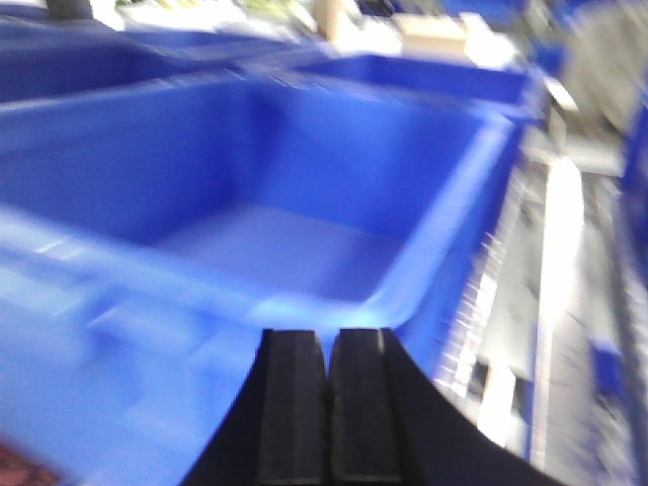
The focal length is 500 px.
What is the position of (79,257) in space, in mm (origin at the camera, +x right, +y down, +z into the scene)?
(-99, 12, 204)

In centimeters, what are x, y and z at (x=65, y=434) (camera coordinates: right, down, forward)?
(-14.1, 11.3, 27.5)

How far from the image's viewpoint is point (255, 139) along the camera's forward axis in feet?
1.960

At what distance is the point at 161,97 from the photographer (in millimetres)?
460

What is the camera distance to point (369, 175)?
1.807 feet

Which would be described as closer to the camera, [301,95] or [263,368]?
[263,368]

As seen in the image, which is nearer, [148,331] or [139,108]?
[148,331]

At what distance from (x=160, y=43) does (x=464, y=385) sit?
767mm

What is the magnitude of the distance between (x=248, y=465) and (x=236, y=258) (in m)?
0.463

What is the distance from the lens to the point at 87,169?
0.424 m

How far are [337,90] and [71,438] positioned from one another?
1.313 feet

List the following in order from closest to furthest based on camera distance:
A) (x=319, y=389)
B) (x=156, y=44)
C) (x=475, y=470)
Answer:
(x=475, y=470) < (x=319, y=389) < (x=156, y=44)

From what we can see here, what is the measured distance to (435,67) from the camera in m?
0.867

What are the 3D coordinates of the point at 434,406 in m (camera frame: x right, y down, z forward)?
(0.018, 0.030, 0.084)

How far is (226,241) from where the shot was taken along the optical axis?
0.552 m

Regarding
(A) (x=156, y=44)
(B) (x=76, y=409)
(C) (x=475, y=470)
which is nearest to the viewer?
(C) (x=475, y=470)

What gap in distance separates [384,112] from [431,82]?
1.357ft

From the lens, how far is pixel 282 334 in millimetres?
107

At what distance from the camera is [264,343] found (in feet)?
0.347

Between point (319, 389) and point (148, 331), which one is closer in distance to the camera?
point (319, 389)

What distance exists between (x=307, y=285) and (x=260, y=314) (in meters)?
0.323

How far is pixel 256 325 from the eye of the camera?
17.9cm

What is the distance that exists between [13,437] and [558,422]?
35.3 centimetres
